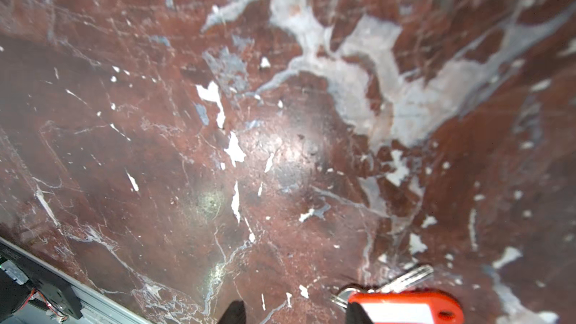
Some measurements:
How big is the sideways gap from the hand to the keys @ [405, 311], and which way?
5.3 centimetres to the right to line up with the keys @ [405, 311].
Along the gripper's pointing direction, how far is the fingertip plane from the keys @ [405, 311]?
Still 1.1 centimetres.
